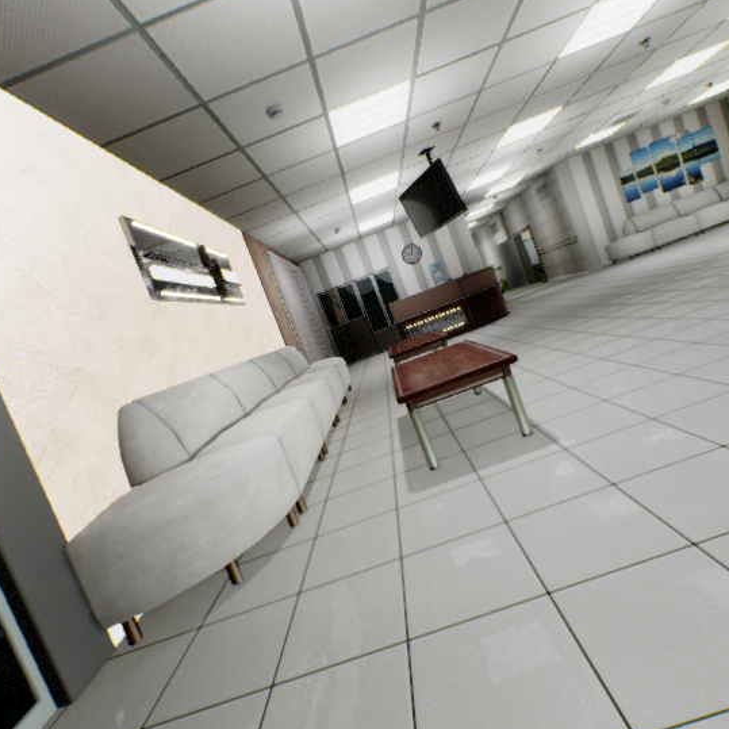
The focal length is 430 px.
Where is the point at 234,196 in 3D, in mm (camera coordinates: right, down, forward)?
(-1791, -2330, 5959)

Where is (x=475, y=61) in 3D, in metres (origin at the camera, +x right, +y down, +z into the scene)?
(1.22, -3.34, 4.65)

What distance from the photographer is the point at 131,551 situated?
2.07 meters

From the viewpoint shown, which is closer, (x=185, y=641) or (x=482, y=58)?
(x=185, y=641)

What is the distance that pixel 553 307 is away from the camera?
8266mm

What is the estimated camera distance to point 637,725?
988 mm

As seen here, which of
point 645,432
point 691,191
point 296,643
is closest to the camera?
point 296,643

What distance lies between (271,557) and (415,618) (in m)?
1.17

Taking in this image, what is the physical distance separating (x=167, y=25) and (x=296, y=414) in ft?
9.08

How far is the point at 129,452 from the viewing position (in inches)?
104

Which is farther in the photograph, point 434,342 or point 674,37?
point 674,37

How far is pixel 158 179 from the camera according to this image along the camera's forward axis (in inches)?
185

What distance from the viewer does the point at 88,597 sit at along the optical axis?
2055 mm

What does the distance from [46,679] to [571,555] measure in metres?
2.20

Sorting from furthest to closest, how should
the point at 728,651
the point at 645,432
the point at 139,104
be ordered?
the point at 139,104, the point at 645,432, the point at 728,651

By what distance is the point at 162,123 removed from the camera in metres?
3.76

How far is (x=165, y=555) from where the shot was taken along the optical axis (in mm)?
2110

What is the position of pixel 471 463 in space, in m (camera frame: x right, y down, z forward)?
(0.67, 0.61, 2.71)

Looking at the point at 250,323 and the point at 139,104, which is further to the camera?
the point at 250,323

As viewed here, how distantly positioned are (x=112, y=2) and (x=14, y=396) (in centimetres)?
230

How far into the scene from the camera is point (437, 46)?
4098 millimetres

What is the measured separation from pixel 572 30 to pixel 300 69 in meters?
3.32

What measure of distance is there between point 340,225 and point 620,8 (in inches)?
246
